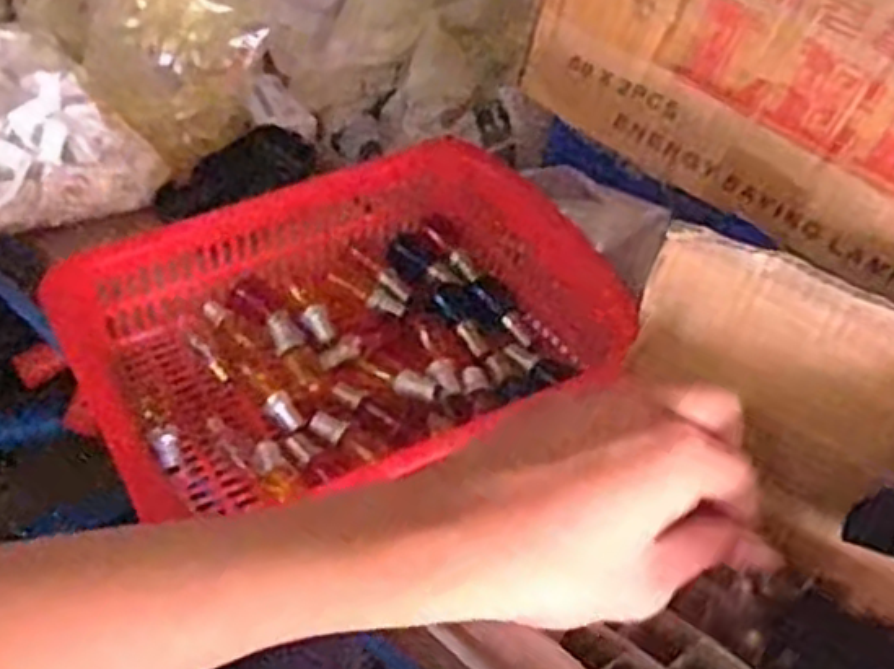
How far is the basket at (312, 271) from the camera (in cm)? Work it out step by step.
Edges: (74, 410), (591, 248)
Physical span ~ 30.2 cm
Apparent span = sqrt((591 - 74)**2 + (410 - 248)**2) = 542 px
Focal length ~ 1000 px
Distance = focal length * physical span / apparent span = 1000 * 30.2 / 542 = 55.7 cm
